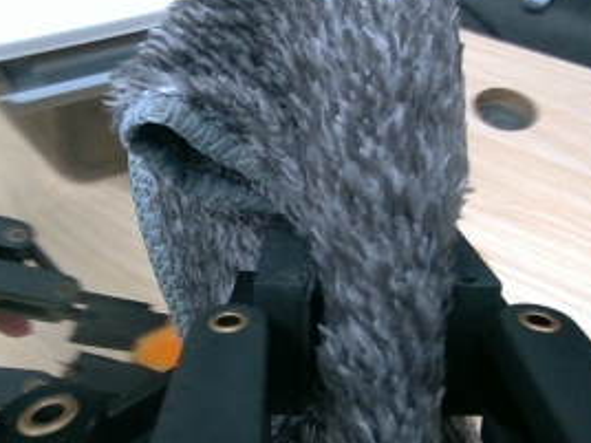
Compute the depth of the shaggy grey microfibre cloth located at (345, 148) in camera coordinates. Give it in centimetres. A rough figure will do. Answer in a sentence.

The distance between the lens and the shaggy grey microfibre cloth located at (345, 148) is 7 cm.

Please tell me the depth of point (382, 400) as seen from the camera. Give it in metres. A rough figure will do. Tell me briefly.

Point (382, 400) has a depth from the camera of 0.07 m.

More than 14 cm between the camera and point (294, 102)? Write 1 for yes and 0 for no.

0

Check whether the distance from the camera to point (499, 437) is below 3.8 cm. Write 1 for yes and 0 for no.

0

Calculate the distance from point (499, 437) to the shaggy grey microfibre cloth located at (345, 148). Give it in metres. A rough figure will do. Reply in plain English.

Straight-line distance, point (499, 437) to the shaggy grey microfibre cloth located at (345, 148): 0.05 m.

